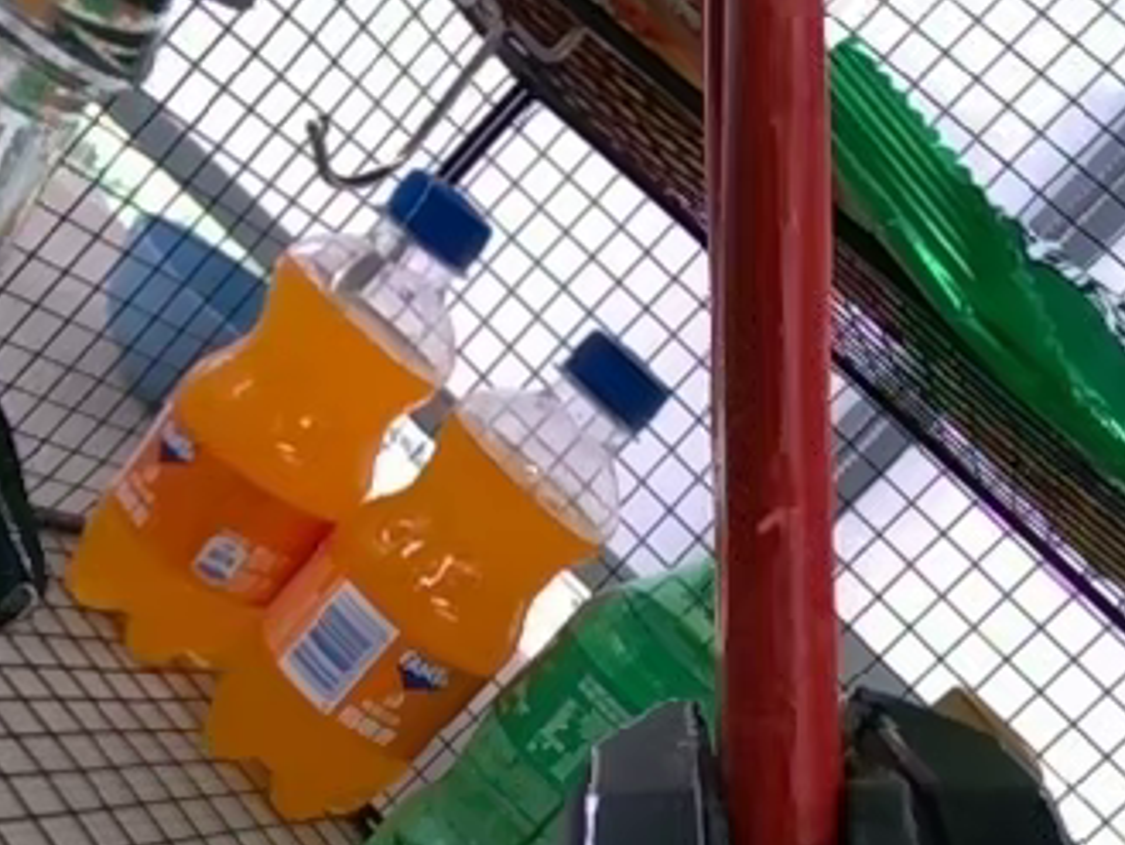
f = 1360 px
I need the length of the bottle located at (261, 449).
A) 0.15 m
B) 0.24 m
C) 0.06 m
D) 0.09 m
A
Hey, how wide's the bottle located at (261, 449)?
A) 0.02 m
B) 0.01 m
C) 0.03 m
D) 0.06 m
D
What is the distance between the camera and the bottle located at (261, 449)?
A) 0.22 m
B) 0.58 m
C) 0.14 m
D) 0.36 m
D
